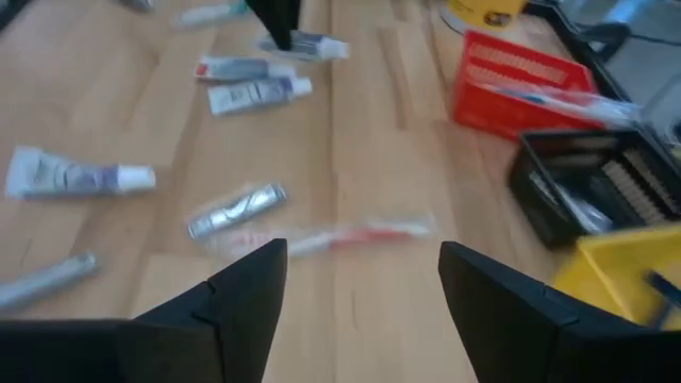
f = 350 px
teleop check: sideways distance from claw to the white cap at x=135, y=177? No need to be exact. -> 0.16 m to the left
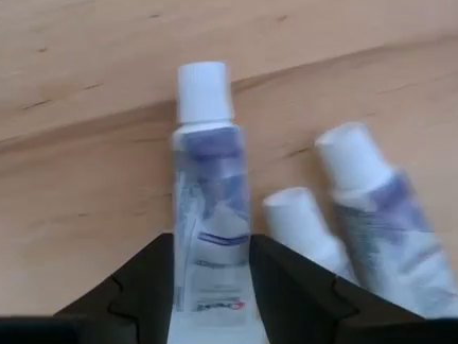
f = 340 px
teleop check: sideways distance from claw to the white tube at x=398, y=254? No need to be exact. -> 0.06 m to the right
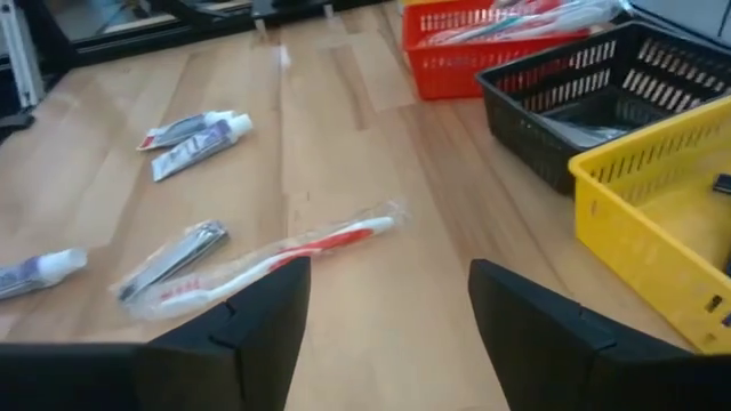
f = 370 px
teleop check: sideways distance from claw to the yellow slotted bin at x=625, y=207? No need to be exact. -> 0.11 m to the right
